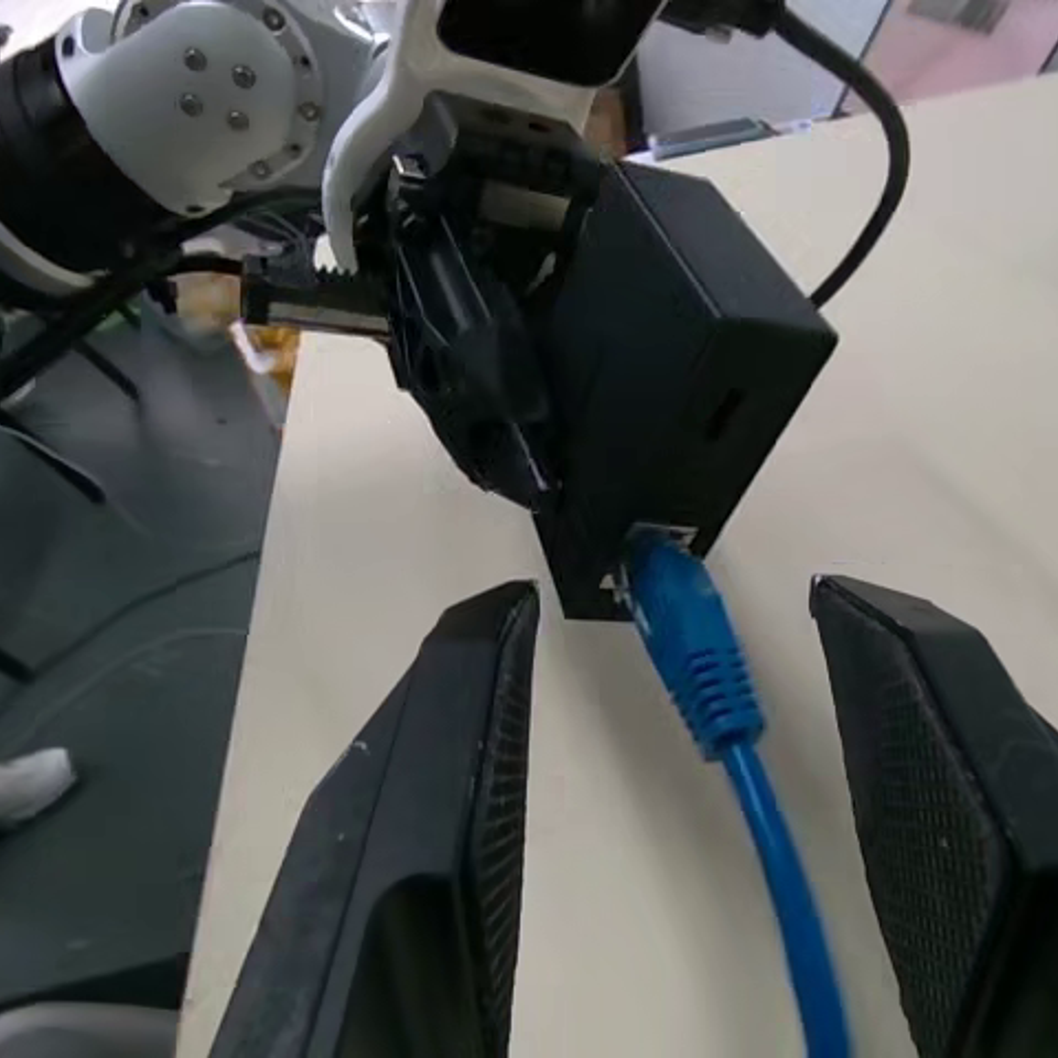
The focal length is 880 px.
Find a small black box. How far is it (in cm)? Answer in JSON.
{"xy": [684, 347], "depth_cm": 10.4}
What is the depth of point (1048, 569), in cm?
28.5
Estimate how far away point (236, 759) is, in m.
0.27
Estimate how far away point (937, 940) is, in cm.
6.7
